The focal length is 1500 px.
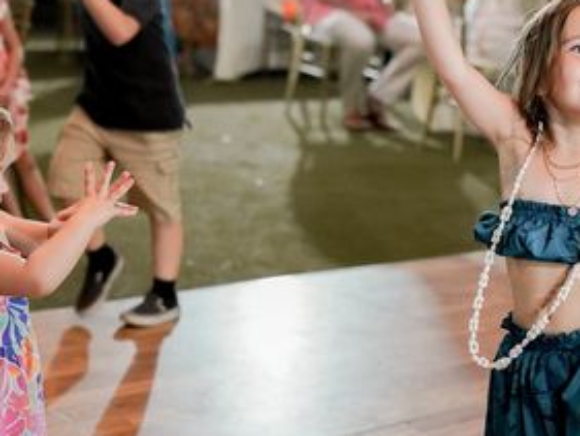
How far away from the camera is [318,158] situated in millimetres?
7156

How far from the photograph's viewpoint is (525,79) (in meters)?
2.35

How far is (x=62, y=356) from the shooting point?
4.06 metres

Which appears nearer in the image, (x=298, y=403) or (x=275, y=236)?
(x=298, y=403)

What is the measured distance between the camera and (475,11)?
297 inches

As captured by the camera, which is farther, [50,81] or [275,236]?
[50,81]

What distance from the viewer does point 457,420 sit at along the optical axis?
366cm

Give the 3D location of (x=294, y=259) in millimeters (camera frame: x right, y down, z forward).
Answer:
(15, 145, 5269)

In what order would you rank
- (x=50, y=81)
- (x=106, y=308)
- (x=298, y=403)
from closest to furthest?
(x=298, y=403) → (x=106, y=308) → (x=50, y=81)

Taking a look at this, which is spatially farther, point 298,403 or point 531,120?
point 298,403

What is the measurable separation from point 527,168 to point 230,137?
5255 mm

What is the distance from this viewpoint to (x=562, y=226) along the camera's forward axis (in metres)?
2.33

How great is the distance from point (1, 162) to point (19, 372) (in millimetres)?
345

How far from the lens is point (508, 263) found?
95.5 inches

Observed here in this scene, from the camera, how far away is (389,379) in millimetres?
3965

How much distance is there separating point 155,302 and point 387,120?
399 cm

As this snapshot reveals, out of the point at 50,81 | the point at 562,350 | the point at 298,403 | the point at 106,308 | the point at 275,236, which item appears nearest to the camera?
the point at 562,350

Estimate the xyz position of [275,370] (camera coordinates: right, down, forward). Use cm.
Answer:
(-4, 41, 402)

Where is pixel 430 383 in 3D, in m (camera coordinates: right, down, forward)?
(0.37, 0.44, 3.94)

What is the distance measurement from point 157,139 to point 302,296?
783 mm

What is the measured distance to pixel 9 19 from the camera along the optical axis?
16.7 ft

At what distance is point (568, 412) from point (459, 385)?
164 cm

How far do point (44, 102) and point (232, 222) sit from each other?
116 inches
